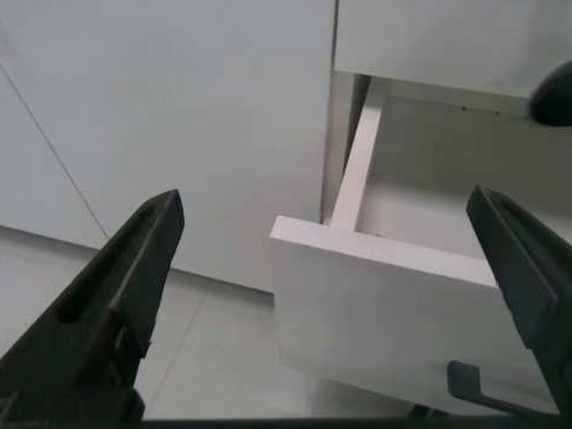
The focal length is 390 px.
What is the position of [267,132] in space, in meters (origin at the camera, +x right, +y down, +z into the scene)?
(-0.018, -0.080, 0.383)

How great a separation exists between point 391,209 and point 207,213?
230mm

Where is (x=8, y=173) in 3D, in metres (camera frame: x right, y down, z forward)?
(-0.394, -0.058, 0.558)

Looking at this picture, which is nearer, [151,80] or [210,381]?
[151,80]

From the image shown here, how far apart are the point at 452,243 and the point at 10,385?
0.409m

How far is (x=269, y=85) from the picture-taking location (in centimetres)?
34.3

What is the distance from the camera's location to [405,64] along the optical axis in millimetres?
296

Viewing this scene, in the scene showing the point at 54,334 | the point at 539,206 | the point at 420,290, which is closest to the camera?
the point at 54,334

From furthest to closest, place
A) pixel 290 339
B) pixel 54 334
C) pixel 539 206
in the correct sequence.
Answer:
pixel 539 206 → pixel 290 339 → pixel 54 334

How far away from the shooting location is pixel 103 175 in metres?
0.502

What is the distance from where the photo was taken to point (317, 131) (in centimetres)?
36.7

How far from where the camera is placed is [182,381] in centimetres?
58.8

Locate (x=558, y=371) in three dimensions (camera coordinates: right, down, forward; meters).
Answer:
(0.060, 0.034, 0.081)

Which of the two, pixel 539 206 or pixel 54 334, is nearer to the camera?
pixel 54 334

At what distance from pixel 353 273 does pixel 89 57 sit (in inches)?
12.86

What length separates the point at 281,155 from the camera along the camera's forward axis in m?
0.399

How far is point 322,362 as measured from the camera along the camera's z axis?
0.332m

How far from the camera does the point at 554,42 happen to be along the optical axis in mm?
255

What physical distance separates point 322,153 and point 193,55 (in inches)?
5.77

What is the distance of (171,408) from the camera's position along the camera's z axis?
56.6 cm

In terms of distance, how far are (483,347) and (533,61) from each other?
20.3cm

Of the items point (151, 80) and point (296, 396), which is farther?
point (296, 396)

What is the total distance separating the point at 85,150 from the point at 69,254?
14.82 inches
